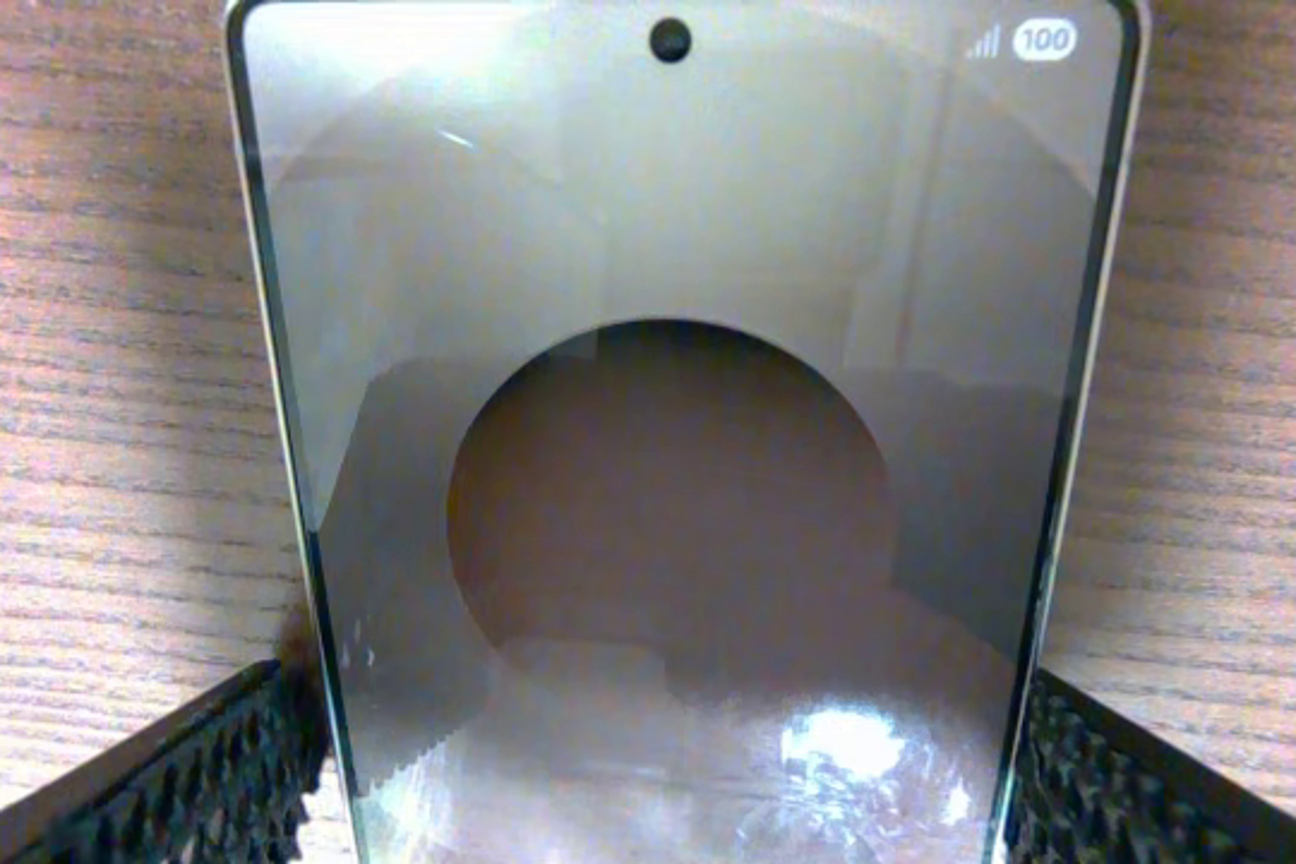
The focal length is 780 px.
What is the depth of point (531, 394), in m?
0.075
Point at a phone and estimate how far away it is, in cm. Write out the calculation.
Pixel: (682, 243)
Edge pixels: (284, 432), (1076, 432)
Size in pixels = 1076 - 284 = 792 px
Actual size: about 7.6 cm
Distance = focal length * actual size / size in pixels = 780 * 7.6 / 792 = 7.5 cm
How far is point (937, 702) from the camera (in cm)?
8.3
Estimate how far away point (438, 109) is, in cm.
6.6
